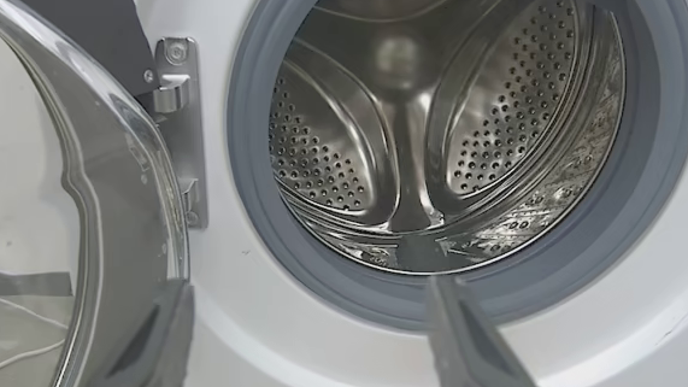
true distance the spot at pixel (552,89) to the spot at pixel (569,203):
39 cm
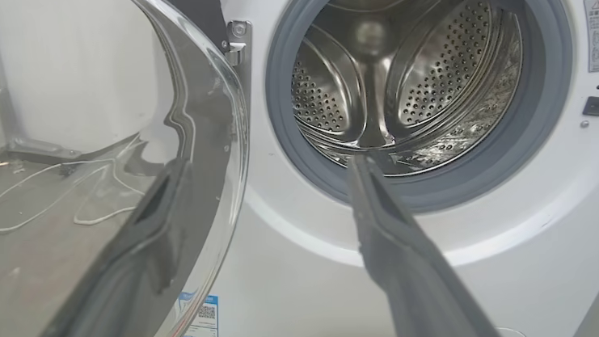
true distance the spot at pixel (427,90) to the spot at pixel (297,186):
49 cm
